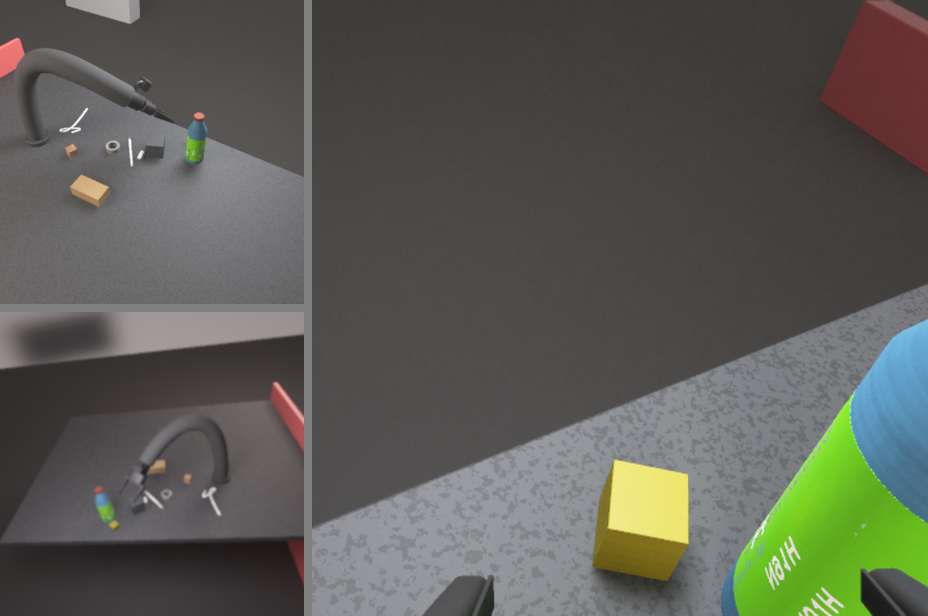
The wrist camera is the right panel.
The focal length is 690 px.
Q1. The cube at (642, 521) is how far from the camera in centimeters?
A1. Around 25.1 cm

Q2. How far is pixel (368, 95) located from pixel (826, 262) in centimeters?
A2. Around 119.0 cm

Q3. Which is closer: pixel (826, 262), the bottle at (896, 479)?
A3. The bottle at (896, 479)

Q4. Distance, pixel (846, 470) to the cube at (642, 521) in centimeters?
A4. Around 8.7 cm

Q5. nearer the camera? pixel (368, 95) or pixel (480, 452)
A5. Pixel (480, 452)

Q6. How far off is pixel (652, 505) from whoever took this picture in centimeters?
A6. Around 25.7 cm

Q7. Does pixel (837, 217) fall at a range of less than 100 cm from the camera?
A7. No

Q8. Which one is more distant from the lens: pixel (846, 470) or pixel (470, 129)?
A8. Pixel (470, 129)

